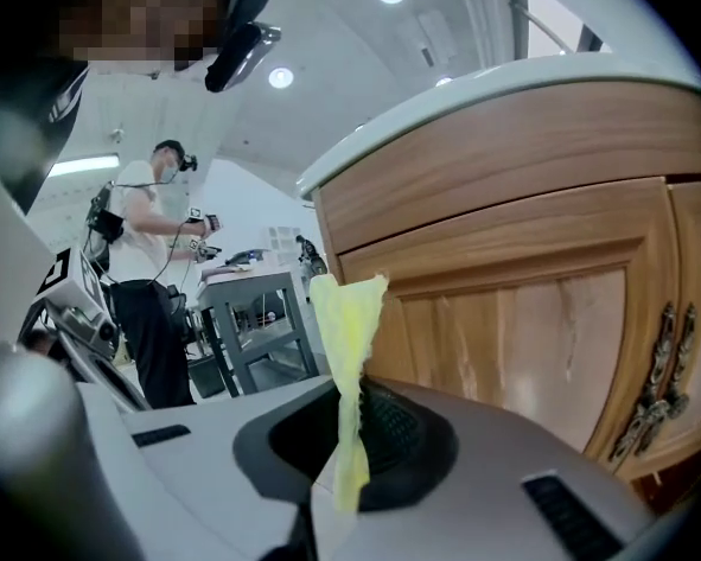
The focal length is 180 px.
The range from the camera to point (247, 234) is 3444mm.
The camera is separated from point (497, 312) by 100mm.
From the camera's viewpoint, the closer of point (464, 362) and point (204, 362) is point (464, 362).
